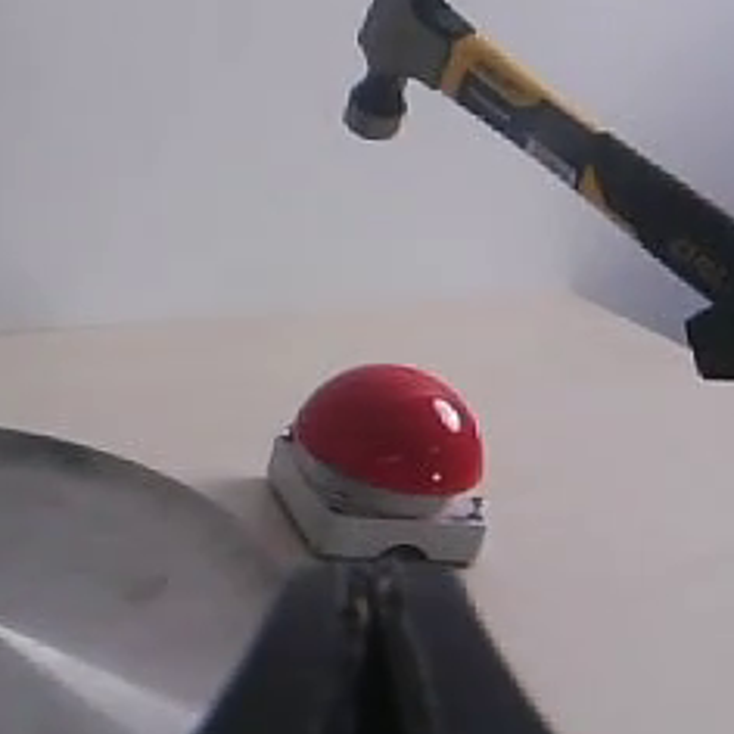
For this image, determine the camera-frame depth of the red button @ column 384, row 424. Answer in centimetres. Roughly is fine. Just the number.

69

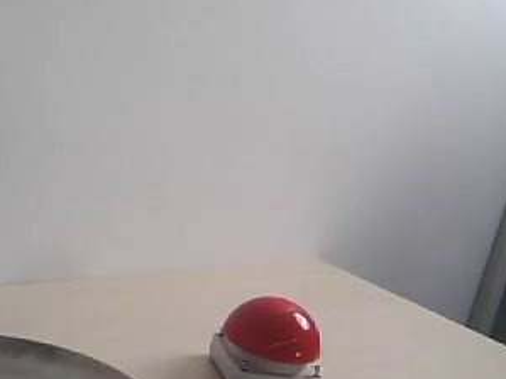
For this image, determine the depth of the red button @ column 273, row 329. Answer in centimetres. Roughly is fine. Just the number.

71

